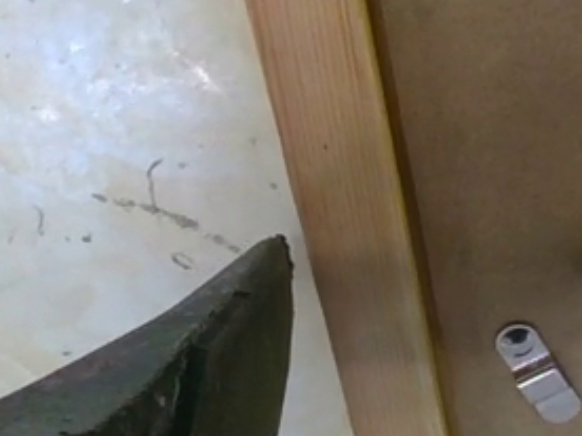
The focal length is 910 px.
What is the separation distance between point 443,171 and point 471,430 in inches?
2.13

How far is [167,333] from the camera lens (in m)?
0.105

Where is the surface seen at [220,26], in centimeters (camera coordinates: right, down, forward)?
(-1.0, -3.0, 14.3)

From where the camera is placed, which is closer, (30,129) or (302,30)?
(302,30)

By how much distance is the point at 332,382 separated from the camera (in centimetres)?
17.4

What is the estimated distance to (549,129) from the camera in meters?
0.136

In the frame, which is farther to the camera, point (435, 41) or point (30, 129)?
point (30, 129)

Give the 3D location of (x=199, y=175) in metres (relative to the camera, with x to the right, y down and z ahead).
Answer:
(-0.014, -0.007, 0.156)

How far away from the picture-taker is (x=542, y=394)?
0.162 m

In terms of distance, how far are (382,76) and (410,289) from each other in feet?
0.117

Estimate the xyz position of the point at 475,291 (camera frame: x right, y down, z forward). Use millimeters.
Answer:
(31, 12, 152)

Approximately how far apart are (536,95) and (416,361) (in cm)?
5.0

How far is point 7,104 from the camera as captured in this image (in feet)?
0.503

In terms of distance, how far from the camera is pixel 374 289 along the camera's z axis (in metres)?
0.148

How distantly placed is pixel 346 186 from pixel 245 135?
2.2 centimetres

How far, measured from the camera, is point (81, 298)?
171mm

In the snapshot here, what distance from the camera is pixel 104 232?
0.536 ft

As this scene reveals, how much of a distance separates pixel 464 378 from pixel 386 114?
2.12 inches

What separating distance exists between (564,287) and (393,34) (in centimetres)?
5.3

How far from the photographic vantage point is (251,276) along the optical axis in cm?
12.4
